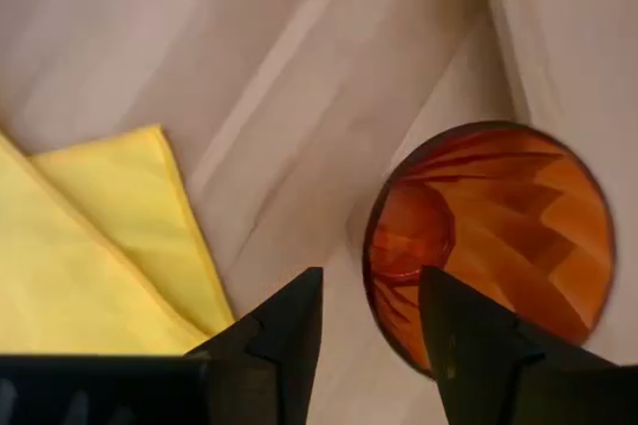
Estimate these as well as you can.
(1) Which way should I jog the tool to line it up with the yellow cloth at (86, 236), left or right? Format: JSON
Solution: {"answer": "left"}
